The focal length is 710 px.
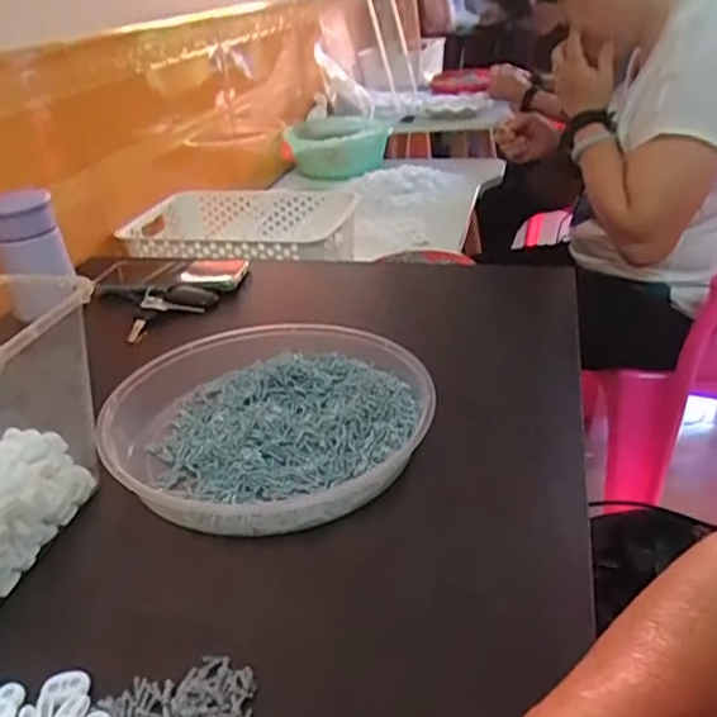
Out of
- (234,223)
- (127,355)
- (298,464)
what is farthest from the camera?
(234,223)

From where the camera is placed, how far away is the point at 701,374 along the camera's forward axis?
1.154 m

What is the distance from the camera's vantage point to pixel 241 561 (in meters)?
0.428

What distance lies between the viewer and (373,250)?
3.769ft

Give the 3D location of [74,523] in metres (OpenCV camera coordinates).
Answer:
(-0.186, 0.108, 0.462)

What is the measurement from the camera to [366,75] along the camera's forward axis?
2324mm

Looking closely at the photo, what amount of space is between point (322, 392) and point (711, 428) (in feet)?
4.739

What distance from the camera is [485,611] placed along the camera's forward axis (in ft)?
1.295

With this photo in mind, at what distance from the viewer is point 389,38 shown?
7.445ft

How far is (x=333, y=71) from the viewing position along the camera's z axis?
71.52 inches

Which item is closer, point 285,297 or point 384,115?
point 285,297

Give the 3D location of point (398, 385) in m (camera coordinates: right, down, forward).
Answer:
(0.030, 0.021, 0.534)

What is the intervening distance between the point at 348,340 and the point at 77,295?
0.231 metres

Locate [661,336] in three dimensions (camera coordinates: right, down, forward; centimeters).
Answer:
(49.3, -3.6, 115.1)

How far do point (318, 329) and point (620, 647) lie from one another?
1.232ft

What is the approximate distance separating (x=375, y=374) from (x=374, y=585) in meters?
0.189

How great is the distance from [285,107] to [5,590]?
176.3cm

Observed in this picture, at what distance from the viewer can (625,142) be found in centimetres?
105.6

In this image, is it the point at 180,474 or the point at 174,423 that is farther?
the point at 174,423

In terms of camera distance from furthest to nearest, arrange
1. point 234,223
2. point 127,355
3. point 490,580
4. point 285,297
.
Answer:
point 234,223 → point 285,297 → point 127,355 → point 490,580

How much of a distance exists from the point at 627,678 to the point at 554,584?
131 millimetres

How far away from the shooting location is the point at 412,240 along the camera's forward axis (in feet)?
3.879

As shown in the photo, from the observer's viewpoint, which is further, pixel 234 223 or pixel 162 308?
pixel 234 223
